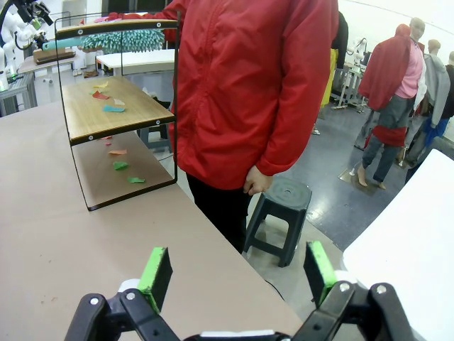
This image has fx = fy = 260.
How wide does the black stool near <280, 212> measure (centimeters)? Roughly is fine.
27 centimeters
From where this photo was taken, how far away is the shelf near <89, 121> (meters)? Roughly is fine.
0.43 meters
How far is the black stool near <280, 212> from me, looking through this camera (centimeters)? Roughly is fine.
127 centimeters
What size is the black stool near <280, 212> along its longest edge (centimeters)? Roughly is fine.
42 centimeters
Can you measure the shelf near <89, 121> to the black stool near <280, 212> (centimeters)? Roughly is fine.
103 centimeters
